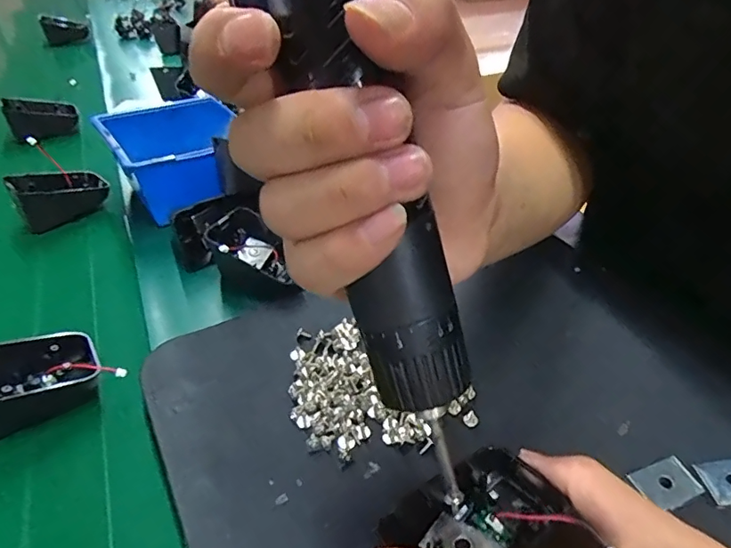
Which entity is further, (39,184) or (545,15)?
(39,184)

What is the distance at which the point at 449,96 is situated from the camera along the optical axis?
0.517ft

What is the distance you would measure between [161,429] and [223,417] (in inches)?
1.16

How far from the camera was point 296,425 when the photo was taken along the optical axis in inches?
10.01

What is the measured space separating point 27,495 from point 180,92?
434mm

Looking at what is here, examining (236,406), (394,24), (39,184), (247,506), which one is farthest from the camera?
(39,184)

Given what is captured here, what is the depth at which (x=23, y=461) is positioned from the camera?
0.884 ft

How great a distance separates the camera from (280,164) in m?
0.142

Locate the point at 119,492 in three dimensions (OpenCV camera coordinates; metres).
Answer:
(-0.130, 0.116, 0.268)

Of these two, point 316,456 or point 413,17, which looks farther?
point 316,456

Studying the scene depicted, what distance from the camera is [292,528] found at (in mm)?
217

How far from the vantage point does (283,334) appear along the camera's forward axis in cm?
30.5

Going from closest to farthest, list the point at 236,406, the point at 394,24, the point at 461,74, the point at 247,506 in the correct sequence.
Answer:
1. the point at 394,24
2. the point at 461,74
3. the point at 247,506
4. the point at 236,406

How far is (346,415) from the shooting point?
10.13 inches

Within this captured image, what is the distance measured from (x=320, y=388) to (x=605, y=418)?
151 millimetres

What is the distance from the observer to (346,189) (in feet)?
0.441

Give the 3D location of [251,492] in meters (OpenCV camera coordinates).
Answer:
(-0.052, 0.100, 0.229)

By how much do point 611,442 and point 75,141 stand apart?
0.611 meters

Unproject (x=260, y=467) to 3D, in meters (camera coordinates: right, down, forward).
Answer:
(-0.050, 0.092, 0.238)

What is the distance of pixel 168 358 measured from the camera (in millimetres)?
291

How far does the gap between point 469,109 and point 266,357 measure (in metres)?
0.190

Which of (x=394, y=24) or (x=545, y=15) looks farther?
(x=545, y=15)

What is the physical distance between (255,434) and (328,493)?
0.048 meters
